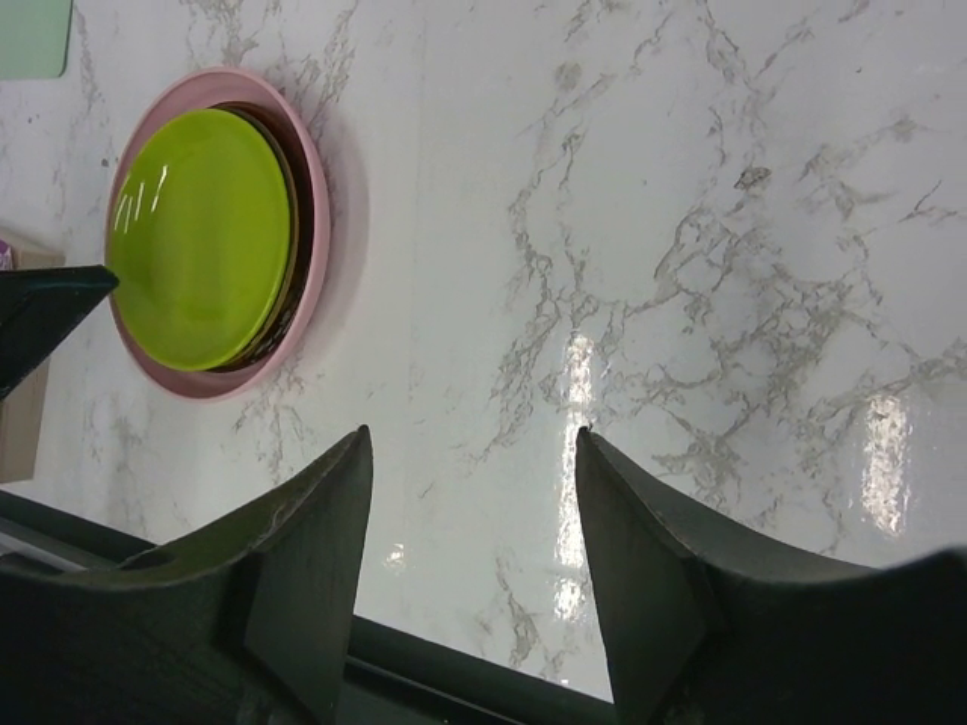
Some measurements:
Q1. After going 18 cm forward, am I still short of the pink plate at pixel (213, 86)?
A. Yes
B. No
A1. A. Yes

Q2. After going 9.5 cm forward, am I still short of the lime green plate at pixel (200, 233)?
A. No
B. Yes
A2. B. Yes

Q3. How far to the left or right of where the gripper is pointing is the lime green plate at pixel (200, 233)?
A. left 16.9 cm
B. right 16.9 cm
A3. A. left 16.9 cm

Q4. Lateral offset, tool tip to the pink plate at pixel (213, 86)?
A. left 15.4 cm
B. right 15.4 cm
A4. A. left 15.4 cm

